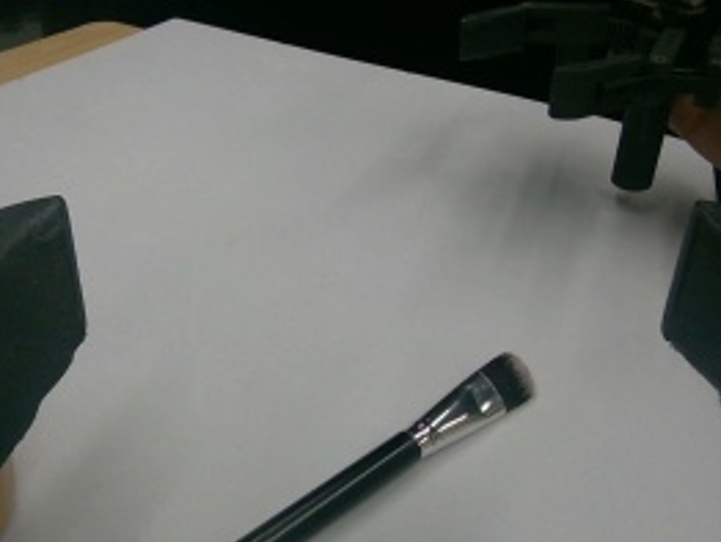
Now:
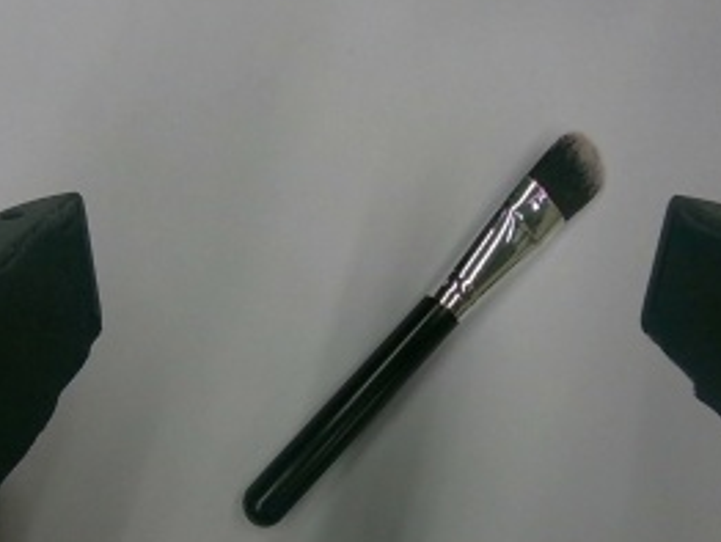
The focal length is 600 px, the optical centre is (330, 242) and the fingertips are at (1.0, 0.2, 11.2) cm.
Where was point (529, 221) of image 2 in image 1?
[481, 400]
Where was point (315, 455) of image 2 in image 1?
[299, 526]
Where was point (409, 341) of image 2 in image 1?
[384, 457]
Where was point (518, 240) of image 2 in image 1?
[473, 411]
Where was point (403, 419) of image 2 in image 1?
[377, 521]
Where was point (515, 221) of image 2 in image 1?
[471, 396]
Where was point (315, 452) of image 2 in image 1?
[299, 522]
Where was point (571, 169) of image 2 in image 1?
[510, 374]
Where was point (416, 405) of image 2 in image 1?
[389, 514]
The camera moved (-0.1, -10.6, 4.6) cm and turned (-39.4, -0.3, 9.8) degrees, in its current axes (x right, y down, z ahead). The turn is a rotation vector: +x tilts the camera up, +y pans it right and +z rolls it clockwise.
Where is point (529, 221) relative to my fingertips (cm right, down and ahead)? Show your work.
In image 1: (481, 400)
Lens distortion: small
Corrected for the turn = (481, 400) rotated by (39.4, 0.3, -9.8) degrees = (485, -64)
Parallax in y = -64 − 221 = -285 px
Pixels from centre = -64 − 242 = -306 px
Depth = (focal length × move down − pixels from centre × move ahead) ÷ parallax = (600 × (-10.6) − (-306) × 4.6) ÷ (-285) = (-6360 − (-1407.6)) ÷ (-285) = -4952.4 ÷ (-285) = 17.4 cm
Right of the camera = (x − centre x) × depth ÷ focal length = (529 − 330) × 17.4 ÷ 600 = 5.8 cm
Down from the camera = (y − centre y) × depth ÷ focal length = (221 − 242) × 17.4 ÷ 600 = -0.6 cm
Offset = (right, down, depth) − fingertips = (5.8, -0.6, 17.4) − (1.0, 0.2, 11.2) = (4.8, -0.8, 6.2) cm
Is that point where the fingertips would close? no
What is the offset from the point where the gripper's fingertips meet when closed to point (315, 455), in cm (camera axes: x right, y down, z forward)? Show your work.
In image 1: (299, 526)
Lens distortion: small
Corrected for the turn = (299, 526) rotated by (39.4, 0.3, -9.8) degrees = (315, 94)
Parallax in y = 94 − 455 = -361 px
Pixels from centre = 94 − 242 = -148 px
Depth = (focal length × move down − pixels from centre × move ahead) ÷ parallax = (600 × (-10.6) − (-148) × 4.6) ÷ (-361) = (-6360 − (-680.8)) ÷ (-361) = -5679.2 ÷ (-361) = 15.7 cm
Right of the camera = (x − centre x) × depth ÷ focal length = (315 − 330) × 15.7 ÷ 600 = -0.4 cm
Down from the camera = (y − centre y) × depth ÷ focal length = (455 − 242) × 15.7 ÷ 600 = 5.6 cm
Offset = (right, down, depth) − fingertips = (-0.4, 5.6, 15.7) − (1.0, 0.2, 11.2) = (-1.4, 5.4, 4.5) cm
Is that point where the fingertips would close? no
